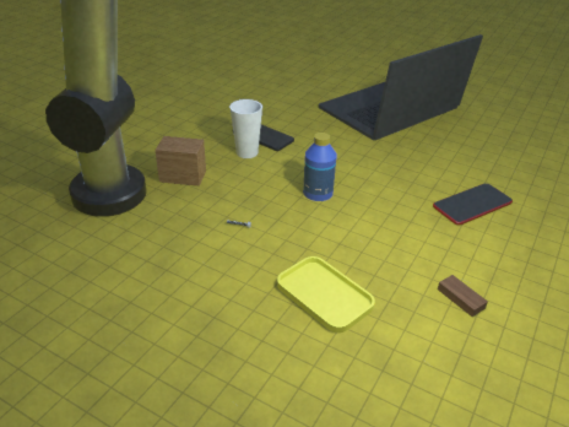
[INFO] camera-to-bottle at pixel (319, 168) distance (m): 1.064
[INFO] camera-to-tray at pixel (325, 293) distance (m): 0.902
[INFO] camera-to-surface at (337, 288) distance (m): 0.912
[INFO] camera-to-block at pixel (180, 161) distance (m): 1.111
